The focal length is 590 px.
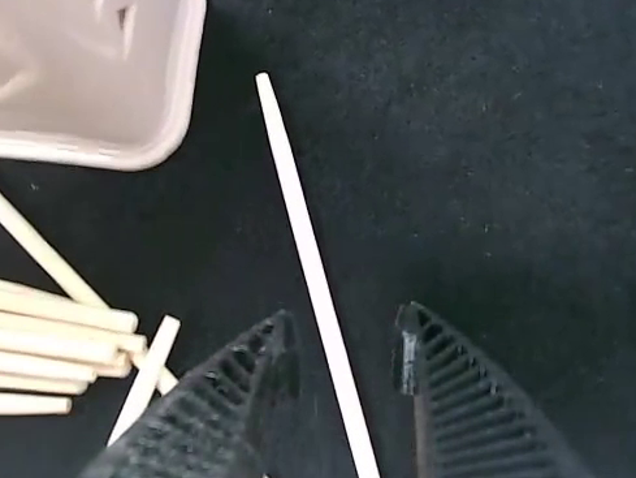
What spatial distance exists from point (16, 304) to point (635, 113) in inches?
7.53

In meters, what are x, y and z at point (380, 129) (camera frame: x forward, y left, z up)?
(0.180, -0.019, 0.033)

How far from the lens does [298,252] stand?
0.18 meters

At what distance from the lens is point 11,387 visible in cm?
17.5

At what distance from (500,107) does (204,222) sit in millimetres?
96

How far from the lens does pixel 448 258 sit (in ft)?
0.56

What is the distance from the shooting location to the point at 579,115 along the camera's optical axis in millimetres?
175

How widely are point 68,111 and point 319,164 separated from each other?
2.73 inches

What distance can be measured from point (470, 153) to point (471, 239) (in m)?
0.03

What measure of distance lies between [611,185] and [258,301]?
109mm

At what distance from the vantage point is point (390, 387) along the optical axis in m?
0.17

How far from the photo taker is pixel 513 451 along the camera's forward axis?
89mm

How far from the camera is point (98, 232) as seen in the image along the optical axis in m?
0.18

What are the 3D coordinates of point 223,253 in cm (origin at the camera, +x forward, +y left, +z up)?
(17.8, 2.8, -0.4)

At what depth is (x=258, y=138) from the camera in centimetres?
18.3

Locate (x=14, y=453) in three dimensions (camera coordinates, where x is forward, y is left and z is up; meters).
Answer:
(0.173, 0.087, -0.062)

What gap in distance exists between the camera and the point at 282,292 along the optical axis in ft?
0.57

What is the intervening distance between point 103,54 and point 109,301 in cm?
7.4
